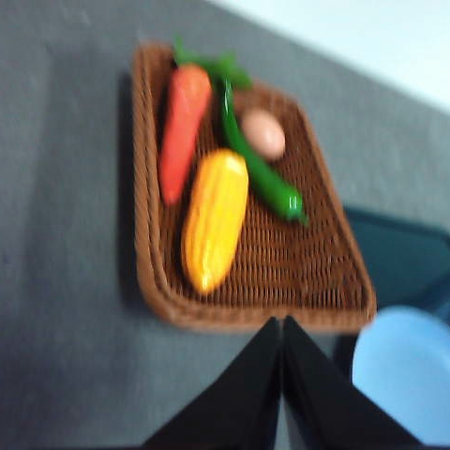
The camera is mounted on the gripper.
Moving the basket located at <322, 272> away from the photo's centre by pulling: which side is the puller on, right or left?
right
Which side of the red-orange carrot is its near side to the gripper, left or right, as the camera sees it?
right
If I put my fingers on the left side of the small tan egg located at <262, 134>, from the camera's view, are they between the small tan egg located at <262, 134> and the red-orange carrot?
yes
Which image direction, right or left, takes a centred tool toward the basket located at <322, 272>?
right
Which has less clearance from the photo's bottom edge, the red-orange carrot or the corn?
the corn
